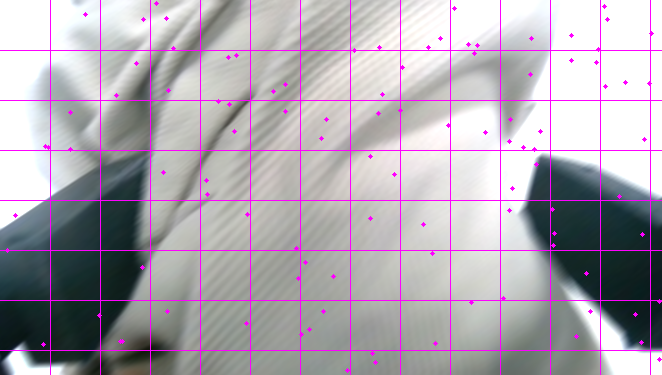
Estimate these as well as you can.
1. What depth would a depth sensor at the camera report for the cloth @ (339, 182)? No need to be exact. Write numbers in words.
sixty millimetres
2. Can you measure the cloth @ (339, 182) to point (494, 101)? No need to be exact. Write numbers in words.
forty millimetres
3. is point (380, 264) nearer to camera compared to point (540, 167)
yes
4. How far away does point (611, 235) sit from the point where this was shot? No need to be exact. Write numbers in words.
sixty-nine millimetres
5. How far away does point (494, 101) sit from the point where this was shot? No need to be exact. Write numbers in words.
seventy-five millimetres
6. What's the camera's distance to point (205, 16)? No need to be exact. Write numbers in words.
seventy-five millimetres
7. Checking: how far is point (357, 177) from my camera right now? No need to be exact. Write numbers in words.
sixty-one millimetres
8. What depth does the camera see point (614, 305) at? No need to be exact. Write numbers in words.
sixty-eight millimetres
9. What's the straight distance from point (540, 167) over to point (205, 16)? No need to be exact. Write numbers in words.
eighty-two millimetres
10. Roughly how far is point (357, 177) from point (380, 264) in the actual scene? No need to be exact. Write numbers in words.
sixteen millimetres
